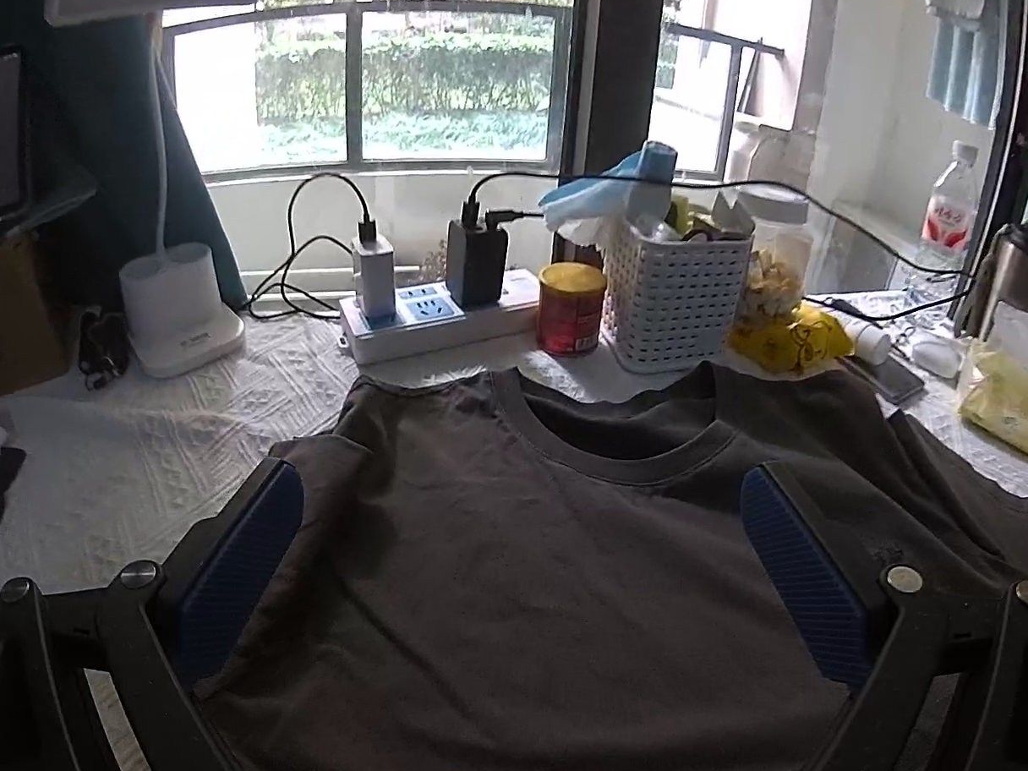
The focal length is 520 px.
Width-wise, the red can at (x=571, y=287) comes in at five centimetres.
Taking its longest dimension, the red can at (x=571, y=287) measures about eight centimetres.
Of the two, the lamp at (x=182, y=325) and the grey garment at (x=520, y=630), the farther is the lamp.
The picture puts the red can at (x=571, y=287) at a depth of forty centimetres.
